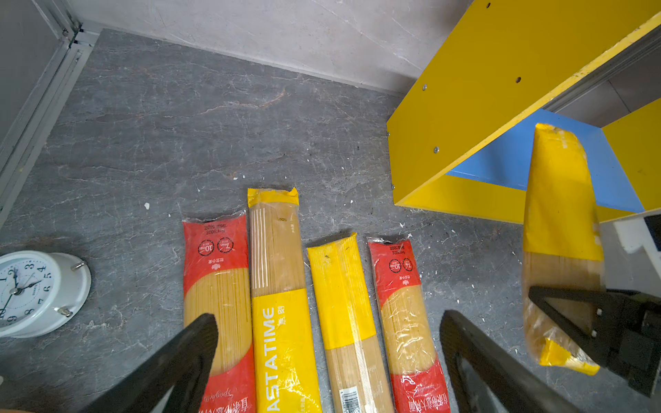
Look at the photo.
**Question:** Estimate, in the real 3D scene, the distance from the spot at pixel (x=437, y=41) to the spot at pixel (x=298, y=73).
**Answer:** 32.0 centimetres

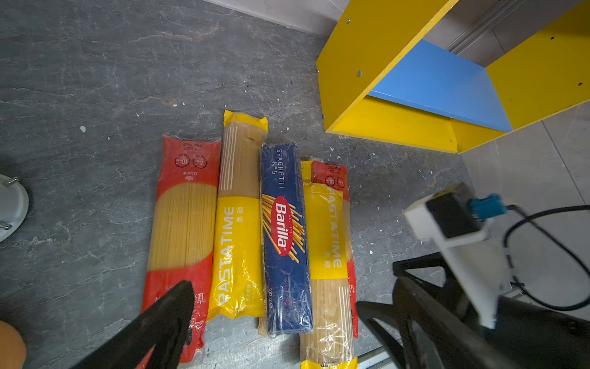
**Question:** Estimate, in the real 3D scene, the distance from the spot at pixel (x=535, y=47) to the spot at pixel (x=387, y=277).
**Answer:** 65.5 centimetres

